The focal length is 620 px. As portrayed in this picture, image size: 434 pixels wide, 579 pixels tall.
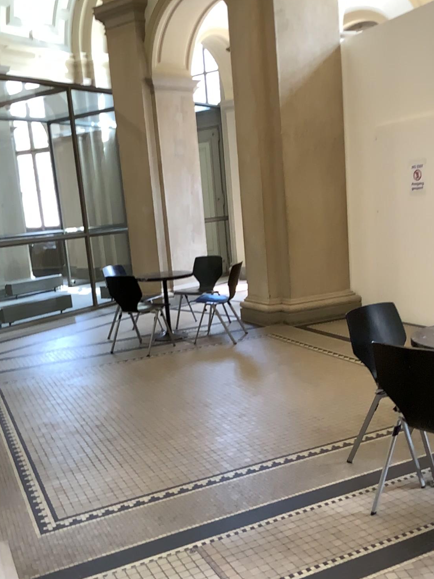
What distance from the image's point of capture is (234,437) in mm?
3819

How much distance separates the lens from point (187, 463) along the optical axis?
11.5 ft

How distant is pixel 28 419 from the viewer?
4.41 metres

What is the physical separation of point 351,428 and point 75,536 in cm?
185

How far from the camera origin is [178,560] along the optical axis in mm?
2507

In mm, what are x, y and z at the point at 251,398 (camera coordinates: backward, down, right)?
(-4503, 799, 252)

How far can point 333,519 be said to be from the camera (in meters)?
2.73

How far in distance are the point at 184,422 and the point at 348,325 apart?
1.40 metres

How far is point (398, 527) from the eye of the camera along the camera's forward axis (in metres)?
2.63

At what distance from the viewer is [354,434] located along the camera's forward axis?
3717 millimetres

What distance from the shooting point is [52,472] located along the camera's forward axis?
3.48 m

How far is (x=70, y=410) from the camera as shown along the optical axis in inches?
180

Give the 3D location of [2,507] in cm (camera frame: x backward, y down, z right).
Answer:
(-306, 109, -108)

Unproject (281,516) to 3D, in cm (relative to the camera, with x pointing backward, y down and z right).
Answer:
(-280, 104, 29)
